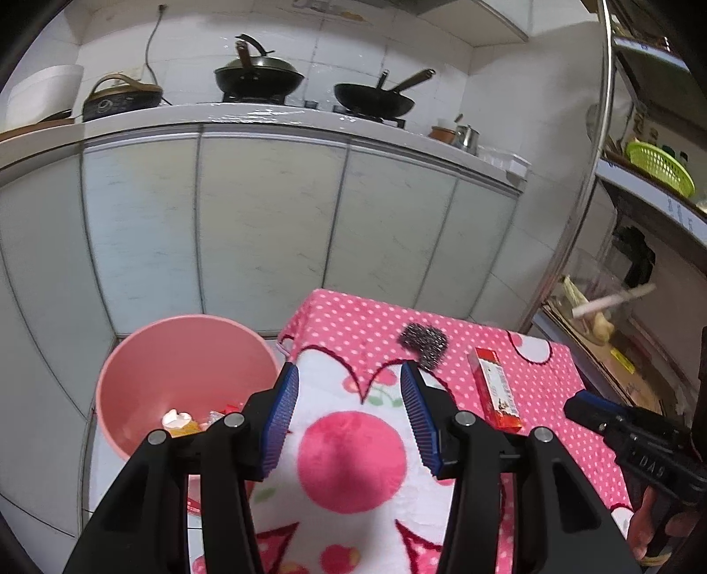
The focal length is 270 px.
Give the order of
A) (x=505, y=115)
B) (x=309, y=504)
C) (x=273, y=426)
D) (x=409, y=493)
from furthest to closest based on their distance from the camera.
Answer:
(x=505, y=115) → (x=409, y=493) → (x=309, y=504) → (x=273, y=426)

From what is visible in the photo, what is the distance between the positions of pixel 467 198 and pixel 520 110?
1.907ft

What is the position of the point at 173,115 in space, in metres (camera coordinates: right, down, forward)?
(-0.428, -0.443, 0.434)

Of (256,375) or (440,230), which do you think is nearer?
(256,375)

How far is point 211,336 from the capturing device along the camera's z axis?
331mm

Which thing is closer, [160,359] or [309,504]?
[309,504]

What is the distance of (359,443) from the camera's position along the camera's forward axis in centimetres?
23.7

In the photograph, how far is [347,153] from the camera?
0.66m

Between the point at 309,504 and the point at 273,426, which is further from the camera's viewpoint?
the point at 309,504

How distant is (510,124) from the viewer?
0.88 metres

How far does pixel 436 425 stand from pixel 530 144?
1246 millimetres

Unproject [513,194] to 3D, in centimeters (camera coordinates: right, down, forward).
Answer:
(66.4, -43.2, 91.4)

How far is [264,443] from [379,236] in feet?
2.71

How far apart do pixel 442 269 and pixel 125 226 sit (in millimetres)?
1099

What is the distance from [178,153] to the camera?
505 mm

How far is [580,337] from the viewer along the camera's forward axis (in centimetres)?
43.6

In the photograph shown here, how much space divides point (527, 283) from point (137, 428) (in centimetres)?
124.7

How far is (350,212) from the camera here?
770 millimetres

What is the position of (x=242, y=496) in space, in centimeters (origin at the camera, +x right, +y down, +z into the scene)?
(-2.7, 4.8, 5.0)

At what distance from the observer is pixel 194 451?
0.07m

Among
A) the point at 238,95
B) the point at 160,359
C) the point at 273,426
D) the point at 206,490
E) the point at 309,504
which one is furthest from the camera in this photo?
the point at 238,95

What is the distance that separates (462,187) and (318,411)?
0.87 meters

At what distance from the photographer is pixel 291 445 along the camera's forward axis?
0.21m
